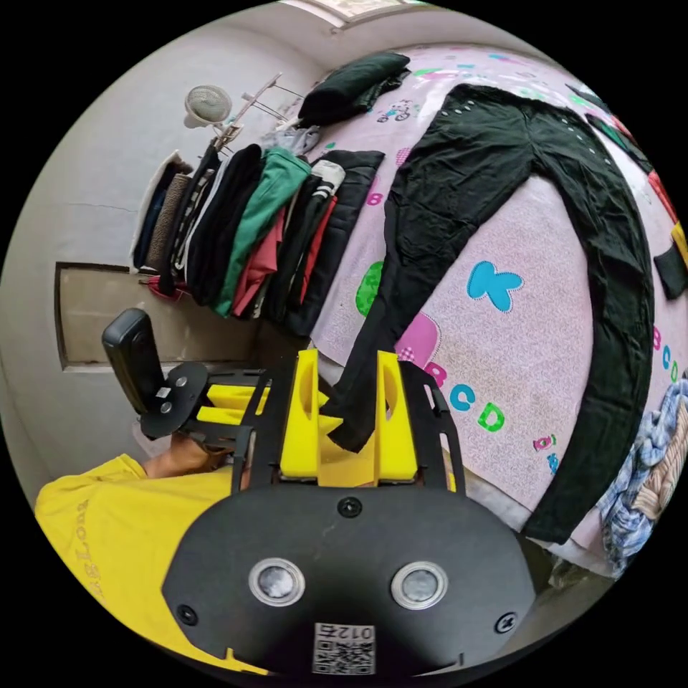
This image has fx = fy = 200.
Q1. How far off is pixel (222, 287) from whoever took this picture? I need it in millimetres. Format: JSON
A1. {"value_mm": 454}

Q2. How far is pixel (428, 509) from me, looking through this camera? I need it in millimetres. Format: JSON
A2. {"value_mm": 42}

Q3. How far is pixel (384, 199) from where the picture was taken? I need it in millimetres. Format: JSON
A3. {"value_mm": 514}

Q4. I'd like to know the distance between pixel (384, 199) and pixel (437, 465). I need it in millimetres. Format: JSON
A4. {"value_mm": 685}

